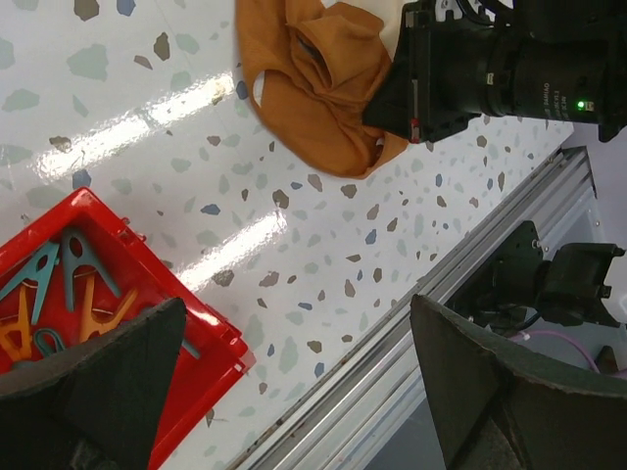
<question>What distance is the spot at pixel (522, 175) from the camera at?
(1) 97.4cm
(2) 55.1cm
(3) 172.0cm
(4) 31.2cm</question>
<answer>(2)</answer>
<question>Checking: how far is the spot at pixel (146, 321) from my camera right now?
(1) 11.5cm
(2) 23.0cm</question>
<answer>(1)</answer>
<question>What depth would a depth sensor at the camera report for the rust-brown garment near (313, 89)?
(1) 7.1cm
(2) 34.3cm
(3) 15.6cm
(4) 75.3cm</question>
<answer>(2)</answer>
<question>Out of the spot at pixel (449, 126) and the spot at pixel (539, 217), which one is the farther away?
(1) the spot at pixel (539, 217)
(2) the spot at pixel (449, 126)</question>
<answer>(1)</answer>
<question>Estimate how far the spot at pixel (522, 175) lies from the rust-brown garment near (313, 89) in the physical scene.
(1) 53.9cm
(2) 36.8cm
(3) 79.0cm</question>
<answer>(2)</answer>
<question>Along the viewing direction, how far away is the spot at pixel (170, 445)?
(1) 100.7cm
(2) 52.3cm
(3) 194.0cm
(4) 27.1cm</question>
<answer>(4)</answer>
